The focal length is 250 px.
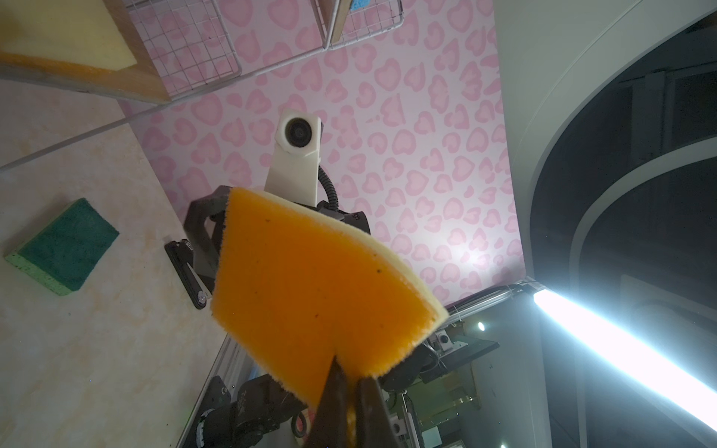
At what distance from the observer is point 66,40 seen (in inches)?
4.35

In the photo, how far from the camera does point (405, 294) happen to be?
0.081 meters

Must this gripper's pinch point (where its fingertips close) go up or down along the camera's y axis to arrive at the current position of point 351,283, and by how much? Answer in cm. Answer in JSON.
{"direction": "up", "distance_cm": 3.1}

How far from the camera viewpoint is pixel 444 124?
0.720 metres

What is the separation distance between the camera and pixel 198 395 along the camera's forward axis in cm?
49.1

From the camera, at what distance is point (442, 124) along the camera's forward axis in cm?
71.9

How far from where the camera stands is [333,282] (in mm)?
90

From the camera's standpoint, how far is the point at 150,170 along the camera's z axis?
1.868ft

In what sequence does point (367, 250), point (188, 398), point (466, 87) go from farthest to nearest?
point (466, 87), point (188, 398), point (367, 250)

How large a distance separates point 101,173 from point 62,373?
0.995 feet

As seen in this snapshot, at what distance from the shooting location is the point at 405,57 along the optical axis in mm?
654

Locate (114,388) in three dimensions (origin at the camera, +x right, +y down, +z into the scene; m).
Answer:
(-0.324, 0.214, 0.347)

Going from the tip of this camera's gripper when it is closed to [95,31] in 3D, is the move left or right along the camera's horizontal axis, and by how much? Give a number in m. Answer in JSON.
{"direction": "left", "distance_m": 0.130}

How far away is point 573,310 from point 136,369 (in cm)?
98.2

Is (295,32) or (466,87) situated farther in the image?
(466,87)

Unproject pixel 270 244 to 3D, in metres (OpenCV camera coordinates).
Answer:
(-0.032, 0.008, 0.103)

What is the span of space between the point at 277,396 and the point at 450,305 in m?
0.653

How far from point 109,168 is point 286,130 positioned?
459mm

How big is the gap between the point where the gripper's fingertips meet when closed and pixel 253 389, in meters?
0.467

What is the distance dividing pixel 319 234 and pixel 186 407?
0.551m

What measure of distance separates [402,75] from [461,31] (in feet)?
0.605

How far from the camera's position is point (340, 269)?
89 mm

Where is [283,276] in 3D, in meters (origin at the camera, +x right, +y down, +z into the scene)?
(-0.026, 0.019, 0.099)

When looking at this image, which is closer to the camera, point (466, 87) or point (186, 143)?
point (186, 143)

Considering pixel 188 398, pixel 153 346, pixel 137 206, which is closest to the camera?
pixel 153 346

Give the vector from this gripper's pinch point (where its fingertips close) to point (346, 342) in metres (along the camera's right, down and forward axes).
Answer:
(0.000, -0.013, -0.009)

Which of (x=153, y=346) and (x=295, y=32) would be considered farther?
(x=295, y=32)
